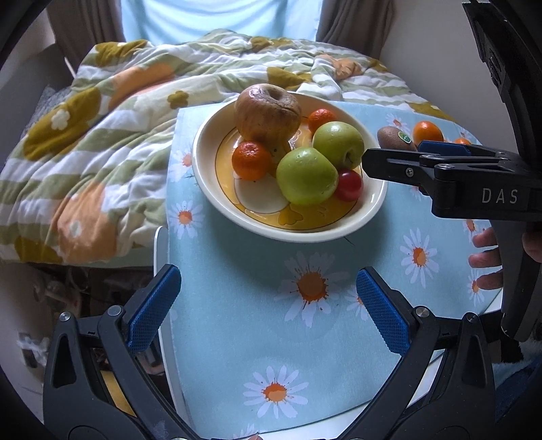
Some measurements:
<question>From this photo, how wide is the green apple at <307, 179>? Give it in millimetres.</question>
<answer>49</answer>
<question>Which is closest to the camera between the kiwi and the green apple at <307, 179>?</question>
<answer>green apple</answer>
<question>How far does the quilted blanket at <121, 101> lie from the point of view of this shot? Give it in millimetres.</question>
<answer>498</answer>
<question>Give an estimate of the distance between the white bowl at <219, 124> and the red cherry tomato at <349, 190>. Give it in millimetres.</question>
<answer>155</answer>
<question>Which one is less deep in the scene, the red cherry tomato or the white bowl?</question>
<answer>red cherry tomato</answer>
